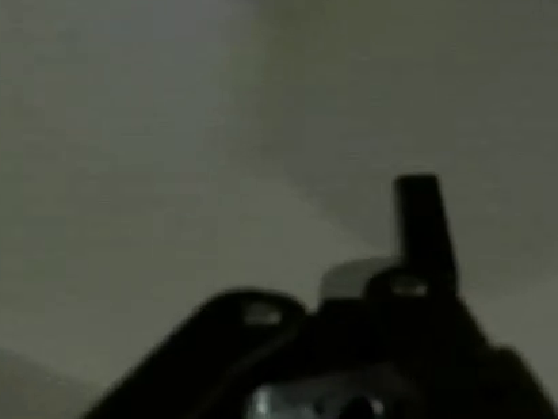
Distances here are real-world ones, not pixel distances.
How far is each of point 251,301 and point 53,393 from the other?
0.389 metres

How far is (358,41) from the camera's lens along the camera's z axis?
475mm

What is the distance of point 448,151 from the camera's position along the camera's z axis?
490mm

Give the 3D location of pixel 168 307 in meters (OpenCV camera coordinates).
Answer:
(-0.052, 0.047, 0.492)

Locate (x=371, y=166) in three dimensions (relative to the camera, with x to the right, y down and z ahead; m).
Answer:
(0.046, -0.022, 0.489)

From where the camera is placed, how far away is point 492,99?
0.485 meters

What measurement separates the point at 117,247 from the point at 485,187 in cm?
18.3

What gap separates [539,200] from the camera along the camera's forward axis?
1.636 feet

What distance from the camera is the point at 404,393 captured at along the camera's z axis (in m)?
0.104

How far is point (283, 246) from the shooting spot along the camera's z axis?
49.5 centimetres

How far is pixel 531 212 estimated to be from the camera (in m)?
0.500

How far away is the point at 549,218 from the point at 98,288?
227mm

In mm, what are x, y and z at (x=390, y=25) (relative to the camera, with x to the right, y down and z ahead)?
(54, -89, 473)

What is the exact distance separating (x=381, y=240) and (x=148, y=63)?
5.62 inches

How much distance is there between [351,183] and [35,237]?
15.2 cm

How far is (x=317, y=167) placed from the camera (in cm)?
48.7

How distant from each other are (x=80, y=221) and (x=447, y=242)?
14.24 inches

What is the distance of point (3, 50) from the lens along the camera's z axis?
47.0cm
